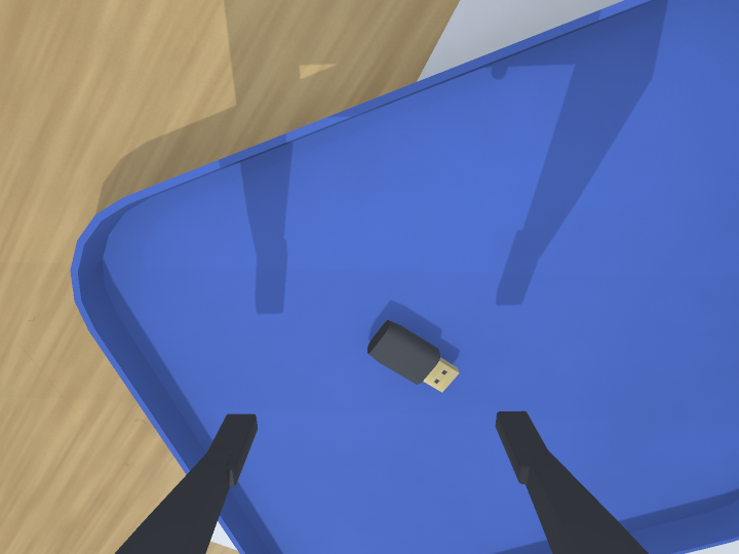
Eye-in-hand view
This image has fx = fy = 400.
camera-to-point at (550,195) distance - 15.1 cm
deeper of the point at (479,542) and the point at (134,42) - the point at (479,542)
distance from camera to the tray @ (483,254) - 15.9 cm
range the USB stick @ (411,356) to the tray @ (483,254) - 5.0 cm
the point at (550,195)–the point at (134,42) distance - 15.7 cm
